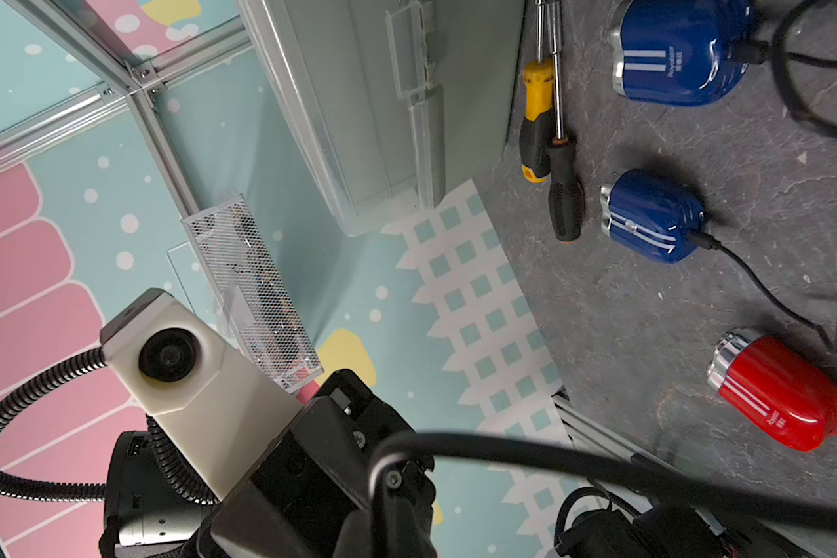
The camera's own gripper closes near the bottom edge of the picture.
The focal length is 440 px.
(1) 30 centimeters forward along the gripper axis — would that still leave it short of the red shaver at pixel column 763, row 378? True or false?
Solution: false
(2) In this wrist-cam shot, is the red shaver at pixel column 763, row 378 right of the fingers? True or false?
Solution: true
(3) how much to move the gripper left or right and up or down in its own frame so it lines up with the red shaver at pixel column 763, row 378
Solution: right 24.0 centimeters / down 7.7 centimeters
